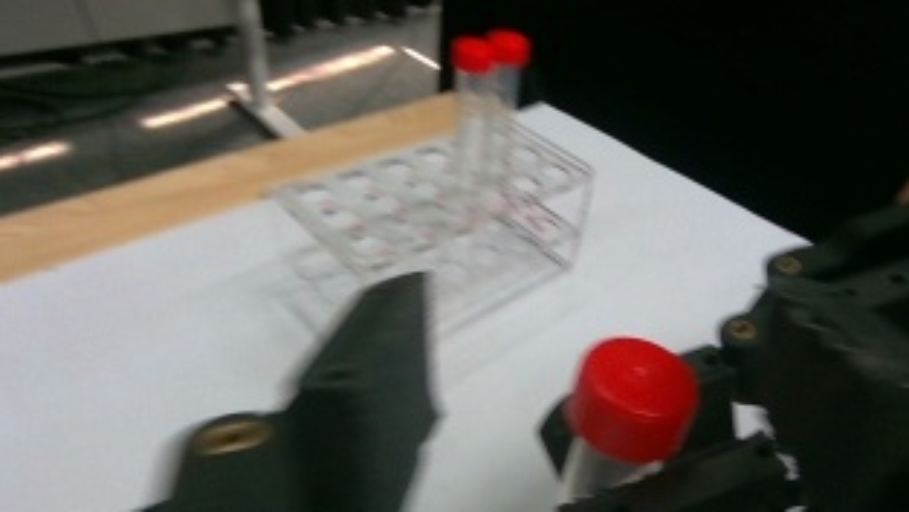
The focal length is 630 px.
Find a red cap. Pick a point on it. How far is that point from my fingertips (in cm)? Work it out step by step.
Where the fingertips would meet: pixel (592, 341), depth ≈ 11.4 cm
Red cap: pixel (629, 409), depth ≈ 10.2 cm
Forward = object depth - fingertip depth = 10.2 - 11.4 = -1.2 cm
Right of the fingertips ≈ 0.5 cm
Down from the fingertips ≈ 1.0 cm
Straight-line distance = sqrt(forward^2 + right^2 + down^2) = sqrt((-1.2)^2 + 0.5^2 + 1.0^2) = 1.6 cm
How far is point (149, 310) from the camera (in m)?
0.328
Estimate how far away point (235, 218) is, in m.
0.397
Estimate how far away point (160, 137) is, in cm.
159.3
